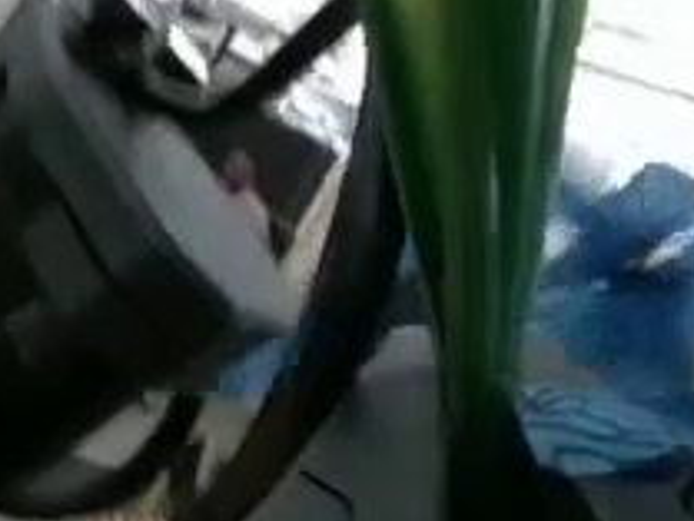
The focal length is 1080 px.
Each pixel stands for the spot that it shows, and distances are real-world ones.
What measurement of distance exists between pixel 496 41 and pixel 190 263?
96 mm

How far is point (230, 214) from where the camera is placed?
19.3cm

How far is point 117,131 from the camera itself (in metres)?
0.176

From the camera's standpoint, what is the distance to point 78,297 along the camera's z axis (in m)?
0.171

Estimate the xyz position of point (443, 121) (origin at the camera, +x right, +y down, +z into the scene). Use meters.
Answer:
(0.008, -0.011, 0.087)

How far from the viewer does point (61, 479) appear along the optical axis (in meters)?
0.199

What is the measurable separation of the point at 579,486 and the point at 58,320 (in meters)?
0.115

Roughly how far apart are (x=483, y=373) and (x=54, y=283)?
101 mm

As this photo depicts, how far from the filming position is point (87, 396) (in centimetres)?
18.2

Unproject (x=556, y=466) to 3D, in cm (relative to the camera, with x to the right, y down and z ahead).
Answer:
(1.6, 1.5, 8.1)

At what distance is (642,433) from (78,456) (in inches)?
5.47

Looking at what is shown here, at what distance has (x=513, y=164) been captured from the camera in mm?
87

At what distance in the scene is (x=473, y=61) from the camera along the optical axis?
84mm

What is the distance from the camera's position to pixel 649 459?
0.250 ft

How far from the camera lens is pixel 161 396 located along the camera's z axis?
0.197m

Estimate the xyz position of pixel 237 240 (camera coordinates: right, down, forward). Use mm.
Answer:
(-19, -4, 189)
